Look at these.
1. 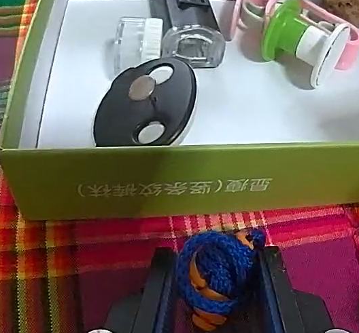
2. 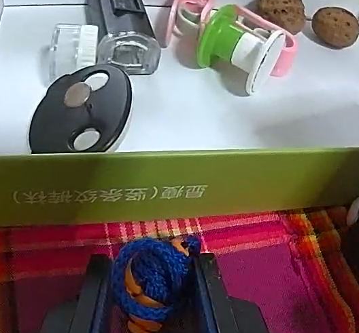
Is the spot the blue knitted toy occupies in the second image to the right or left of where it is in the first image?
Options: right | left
left
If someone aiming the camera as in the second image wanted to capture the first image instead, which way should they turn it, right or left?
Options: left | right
left
